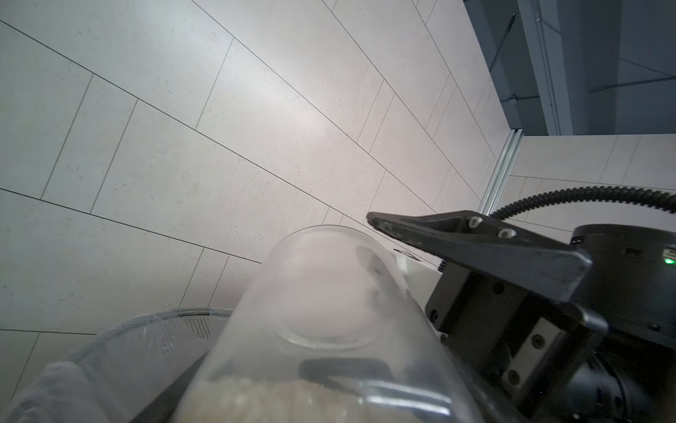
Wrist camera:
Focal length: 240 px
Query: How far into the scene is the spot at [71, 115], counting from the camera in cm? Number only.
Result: 26.1
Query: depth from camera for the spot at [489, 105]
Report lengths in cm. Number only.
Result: 66.0
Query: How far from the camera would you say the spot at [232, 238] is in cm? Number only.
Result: 36.1
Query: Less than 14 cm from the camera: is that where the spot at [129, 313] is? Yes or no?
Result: no
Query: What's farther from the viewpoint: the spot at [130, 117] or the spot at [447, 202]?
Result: spot at [447, 202]
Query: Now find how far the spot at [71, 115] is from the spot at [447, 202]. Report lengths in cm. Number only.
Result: 74.0
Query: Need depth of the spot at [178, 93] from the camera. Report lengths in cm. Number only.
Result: 30.1
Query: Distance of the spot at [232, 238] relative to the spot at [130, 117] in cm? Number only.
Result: 18.7
